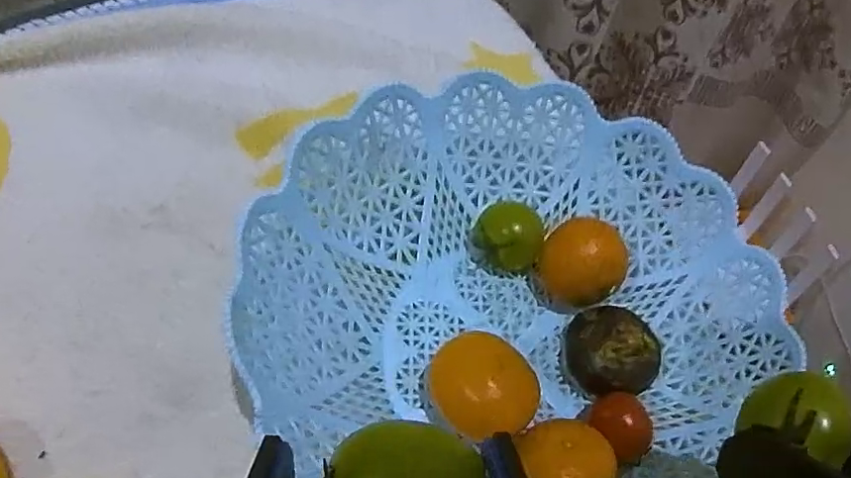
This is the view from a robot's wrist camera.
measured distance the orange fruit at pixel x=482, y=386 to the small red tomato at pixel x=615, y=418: 5.3 centimeters.
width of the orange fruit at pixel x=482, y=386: 3.5 centimeters.
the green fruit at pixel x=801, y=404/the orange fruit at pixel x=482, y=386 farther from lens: The orange fruit.
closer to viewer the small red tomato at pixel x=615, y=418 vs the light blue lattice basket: The small red tomato.
